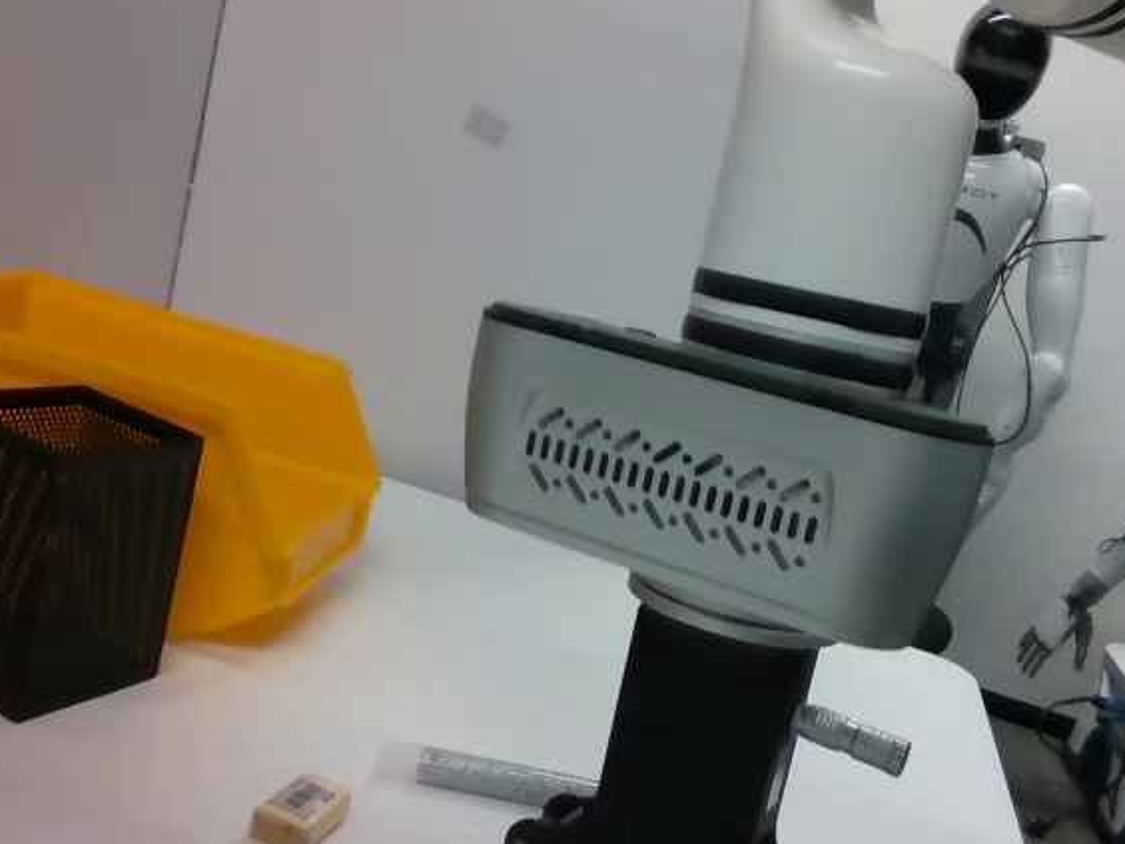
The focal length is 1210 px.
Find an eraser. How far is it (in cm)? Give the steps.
Location: (304, 811)
Endpoints: (278, 792), (322, 841)
Size in the image = √((322 − 278)² + (841 − 792)²) = 66 px
True size ≈ 2.4 cm
Distance from the camera = focal length × true size / size in the image = 1210 × 2.4 / 66 = 44.0 cm
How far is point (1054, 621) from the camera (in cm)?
258.4
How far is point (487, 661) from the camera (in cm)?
63.0
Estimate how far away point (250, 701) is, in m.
0.526
